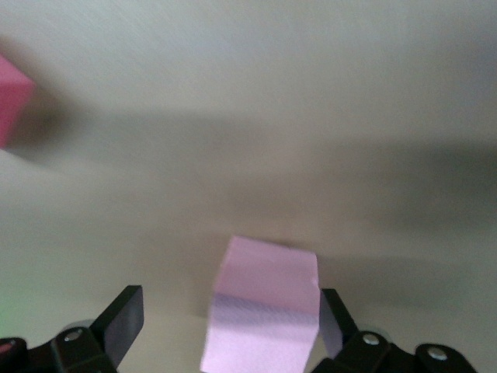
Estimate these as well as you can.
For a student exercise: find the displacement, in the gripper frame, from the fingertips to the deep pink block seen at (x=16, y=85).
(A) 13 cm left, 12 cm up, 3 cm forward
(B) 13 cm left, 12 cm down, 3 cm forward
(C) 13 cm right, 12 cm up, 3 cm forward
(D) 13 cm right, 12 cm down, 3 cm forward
A
